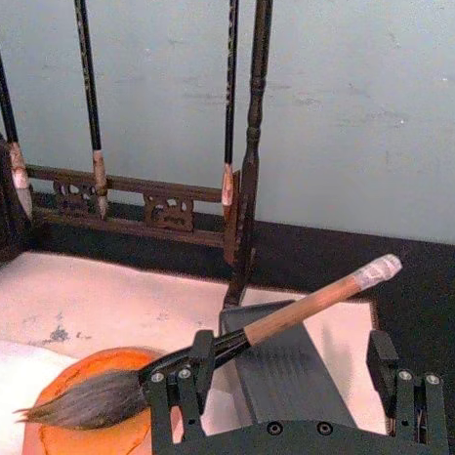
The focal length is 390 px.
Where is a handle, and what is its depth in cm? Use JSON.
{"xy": [386, 267], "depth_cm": 26.0}
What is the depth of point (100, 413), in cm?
24.3
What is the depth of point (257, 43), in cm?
29.0
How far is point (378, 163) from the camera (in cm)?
48.7
